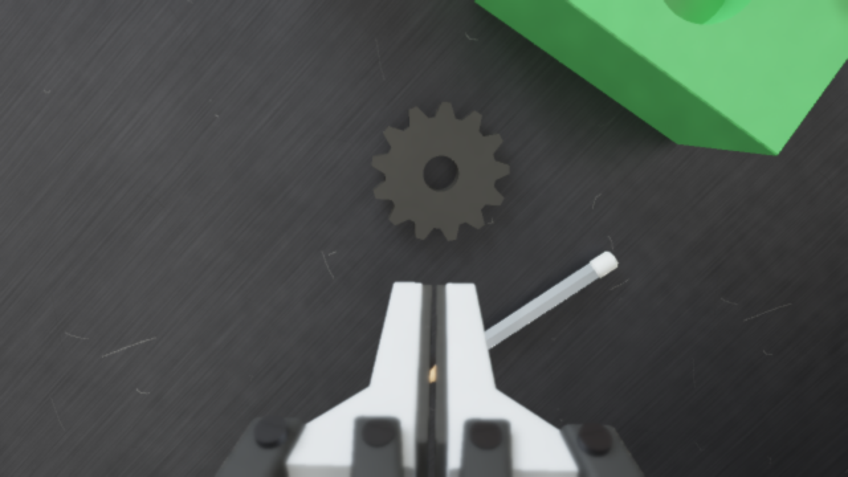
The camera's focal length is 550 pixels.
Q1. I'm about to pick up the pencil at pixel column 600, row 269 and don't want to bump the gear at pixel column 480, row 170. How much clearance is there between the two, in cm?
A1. Approx. 4.3 centimeters.

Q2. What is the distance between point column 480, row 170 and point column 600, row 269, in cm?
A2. Approx. 7.1 centimeters.

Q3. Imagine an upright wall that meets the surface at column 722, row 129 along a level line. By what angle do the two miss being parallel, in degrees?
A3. Approx. 0°.

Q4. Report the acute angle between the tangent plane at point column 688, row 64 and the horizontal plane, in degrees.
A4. Approx. 0°.

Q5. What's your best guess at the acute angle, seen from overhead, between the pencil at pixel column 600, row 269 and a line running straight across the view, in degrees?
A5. Approx. 34°.

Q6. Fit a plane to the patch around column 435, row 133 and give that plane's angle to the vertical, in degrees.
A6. Approx. 90°.

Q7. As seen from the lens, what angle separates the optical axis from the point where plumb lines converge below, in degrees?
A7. Approx. 15°.

